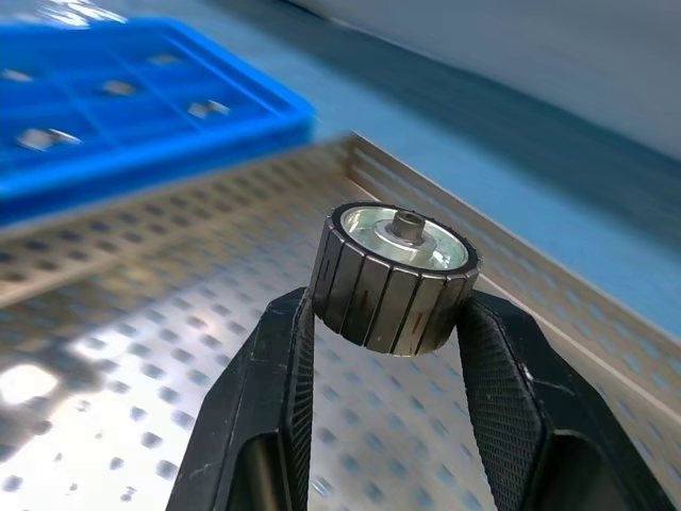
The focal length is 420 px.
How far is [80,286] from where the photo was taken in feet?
0.74

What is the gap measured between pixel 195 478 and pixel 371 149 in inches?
11.49

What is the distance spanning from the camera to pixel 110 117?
1.005 feet

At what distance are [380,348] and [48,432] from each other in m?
0.16

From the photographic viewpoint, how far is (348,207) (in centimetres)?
10.1

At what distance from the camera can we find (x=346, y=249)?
85 mm

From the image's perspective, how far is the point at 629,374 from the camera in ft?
0.76

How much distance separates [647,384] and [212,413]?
0.25 metres

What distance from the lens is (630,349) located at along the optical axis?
0.23m

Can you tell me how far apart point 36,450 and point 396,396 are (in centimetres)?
15.4

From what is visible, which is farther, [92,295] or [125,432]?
[92,295]

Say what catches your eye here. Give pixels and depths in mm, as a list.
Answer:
- ridged roller [394, 279]: 82 mm

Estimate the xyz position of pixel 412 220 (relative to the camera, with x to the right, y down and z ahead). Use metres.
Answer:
(0.017, -0.008, 0.095)

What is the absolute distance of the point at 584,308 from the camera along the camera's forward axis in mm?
242

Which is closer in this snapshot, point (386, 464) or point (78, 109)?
point (386, 464)

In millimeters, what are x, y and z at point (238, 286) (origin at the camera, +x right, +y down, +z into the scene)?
(-57, 17, 246)

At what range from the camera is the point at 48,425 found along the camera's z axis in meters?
0.17

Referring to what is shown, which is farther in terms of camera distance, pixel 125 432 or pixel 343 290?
pixel 125 432
